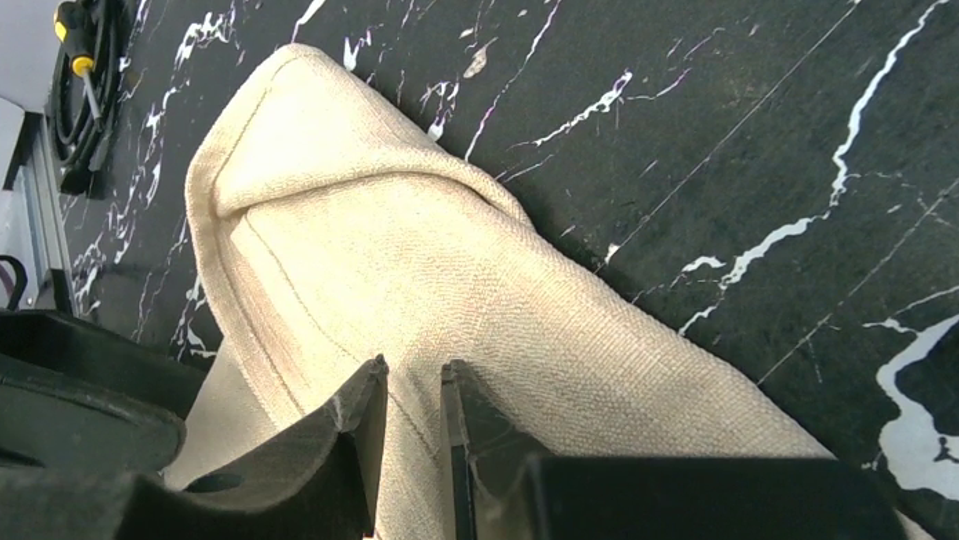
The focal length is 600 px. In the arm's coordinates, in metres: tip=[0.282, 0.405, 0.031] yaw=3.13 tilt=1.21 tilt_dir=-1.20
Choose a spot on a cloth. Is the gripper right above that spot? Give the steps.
Cloth: pixel (373, 253)
Where the gripper would land: (424, 373)
Error right in the image ≈ -0.015 m
Error up in the image ≈ 0.033 m
Image right, in the arm's axes = (cos(yaw), sin(yaw)) = (cos(3.13), sin(3.13)) = (-1.000, 0.012)
Image up, in the arm's axes = (-sin(yaw), cos(yaw)) = (-0.012, -1.000)
Move = error right × image right + error up × image up = -0.015 × (-1.000, 0.012) + 0.033 × (-0.012, -1.000) = (0.015, -0.033) m
Goal = tip + move = (0.282, 0.405) + (0.015, -0.033) = (0.297, 0.372) m
Distance to move = √(0.015² + (-0.033)²) = 0.036 m
Lined up (within 0.02 m)? 0.036 ≥ 0.02, so no
